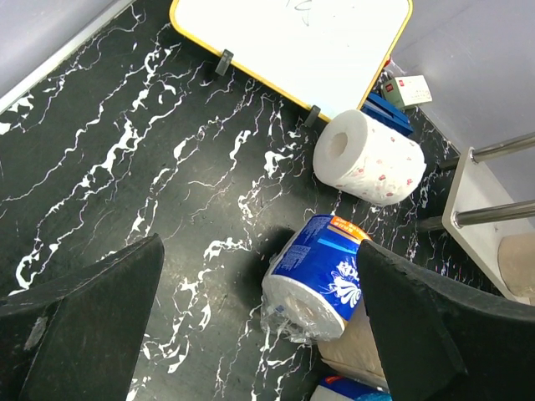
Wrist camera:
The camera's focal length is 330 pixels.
If the image were flipped horizontally, which would be further left, the tan roll at (517, 248) or the white roll at (364, 159)?
the tan roll

Which side of the white roll at (364, 159), right or left in the camera view, faces away from the tan roll at (517, 248)?
left

